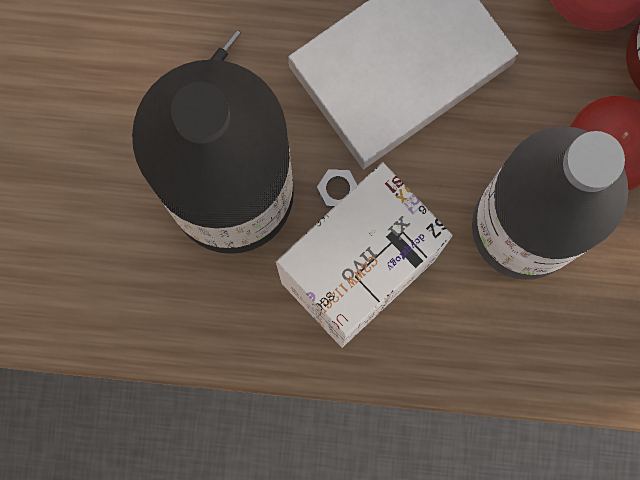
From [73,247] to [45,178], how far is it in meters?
0.05

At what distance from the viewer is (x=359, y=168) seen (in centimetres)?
117.6

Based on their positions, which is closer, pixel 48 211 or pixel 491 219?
pixel 491 219

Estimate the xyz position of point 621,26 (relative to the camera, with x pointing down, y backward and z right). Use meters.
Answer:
(-0.148, -1.153, 0.209)

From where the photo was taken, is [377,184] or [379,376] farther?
[379,376]

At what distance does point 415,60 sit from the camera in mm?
1148

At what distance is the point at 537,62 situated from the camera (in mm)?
1184

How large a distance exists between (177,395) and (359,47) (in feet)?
2.78

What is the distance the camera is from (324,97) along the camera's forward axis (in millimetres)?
1145

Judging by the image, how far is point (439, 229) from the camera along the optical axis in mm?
1005

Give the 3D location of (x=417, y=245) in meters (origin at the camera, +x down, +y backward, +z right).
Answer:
(0.003, -1.004, 0.059)

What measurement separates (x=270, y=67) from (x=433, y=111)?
4.92 inches

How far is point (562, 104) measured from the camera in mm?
1181

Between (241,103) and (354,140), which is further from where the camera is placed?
(354,140)

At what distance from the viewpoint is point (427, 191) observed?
3.853ft

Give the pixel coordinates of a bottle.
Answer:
[216, 154]

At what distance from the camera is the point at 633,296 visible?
1.17 metres

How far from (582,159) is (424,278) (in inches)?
12.21
